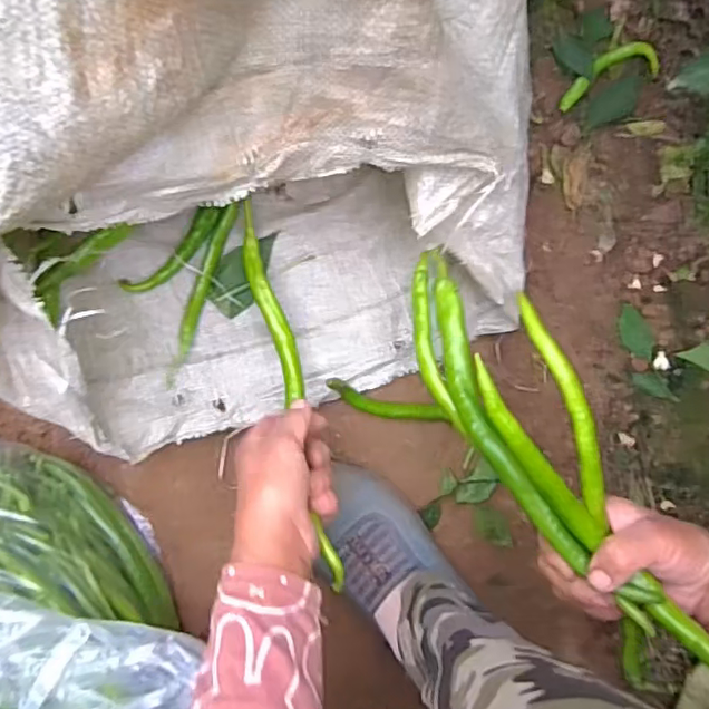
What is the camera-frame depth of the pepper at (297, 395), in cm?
47.4
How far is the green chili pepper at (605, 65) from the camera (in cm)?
63.9
